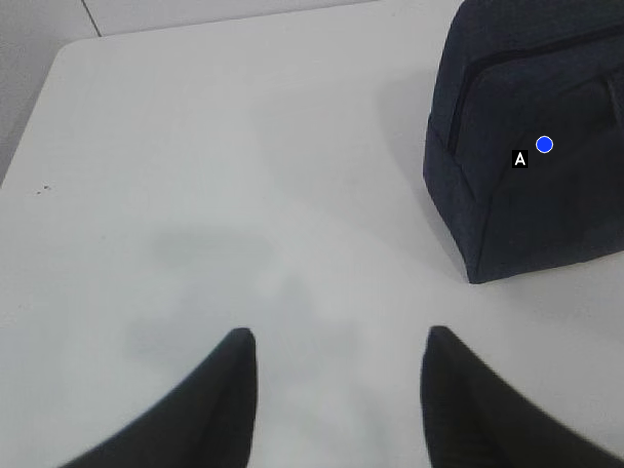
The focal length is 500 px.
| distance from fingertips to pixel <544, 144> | 16 centimeters. |
